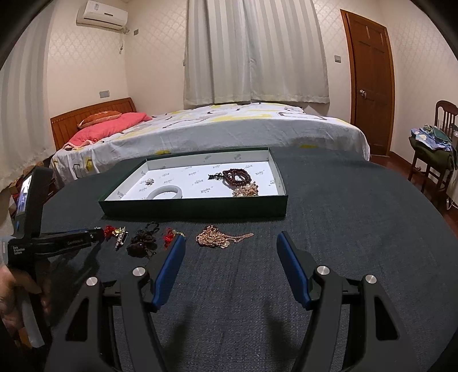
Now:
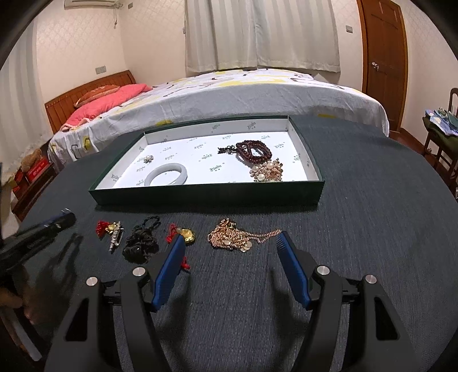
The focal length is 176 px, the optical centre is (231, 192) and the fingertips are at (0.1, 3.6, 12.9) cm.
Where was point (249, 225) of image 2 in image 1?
[228, 230]
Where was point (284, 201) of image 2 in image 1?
[257, 213]
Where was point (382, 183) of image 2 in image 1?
[348, 198]
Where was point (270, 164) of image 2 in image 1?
[248, 186]
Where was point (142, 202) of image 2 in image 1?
[143, 214]
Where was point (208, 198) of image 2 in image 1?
[198, 210]
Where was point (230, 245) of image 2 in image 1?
[213, 243]
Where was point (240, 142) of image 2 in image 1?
[227, 170]
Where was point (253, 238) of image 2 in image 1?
[230, 239]
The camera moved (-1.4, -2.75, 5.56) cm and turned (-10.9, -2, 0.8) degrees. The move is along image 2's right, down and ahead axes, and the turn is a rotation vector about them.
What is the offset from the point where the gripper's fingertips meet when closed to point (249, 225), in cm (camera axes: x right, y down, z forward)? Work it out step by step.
Same point in image 1: (228, 230)
Lens distortion: small
Corrected for the turn = (228, 230) rotated by (10.9, 2, -0.8) degrees = (234, 196)
Shift in y = 196 − 225 = -29 px
Pixels from centre = 196 − 192 = 4 px
Depth = (focal length × move down − pixels from centre × move ahead) ÷ shift = (176 × (-2.75) − 4 × 5.56) ÷ (-29) = (-484 − 22.24) ÷ (-29) = -506.24 ÷ (-29) = 17.5 cm
Right of the camera = (x − centre x) × depth ÷ focal length = (249 − 231) × 17.5 ÷ 176 = 1.8 cm
Down from the camera = (y − centre y) × depth ÷ focal length = (225 − 192) × 17.5 ÷ 176 = 3.3 cm
From the fingertips = (right, down, depth) − fingertips = (1.8, 3.3, 17.5) − (0.1, 3.6, 12.9) = (1.7, -0.3, 4.6) cm
Would closing now pinch that exact spot? no
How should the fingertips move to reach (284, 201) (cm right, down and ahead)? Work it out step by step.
Same point in image 1: (257, 213)
Lens distortion: small
Corrected for the turn = (257, 213) rotated by (10.9, 2, -0.8) degrees = (263, 179)
Shift in y = 179 − 201 = -22 px
Pixels from centre = 179 − 192 = -13 px
Depth = (focal length × move down − pixels from centre × move ahead) ÷ shift = (176 × (-2.75) − (-13) × 5.56) ÷ (-22) = (-484 − (-72.28)) ÷ (-22) = -411.72 ÷ (-22) = 18.7 cm
Right of the camera ≈ 5.8 cm
Down from the camera ≈ 0.9 cm
From the fingertips = (right, down, depth) − fingertips = (5.8, 0.9, 18.7) − (0.1, 3.6, 12.9) = (5.7, -2.7, 5.8) cm
Would closing now pinch that exact spot? no
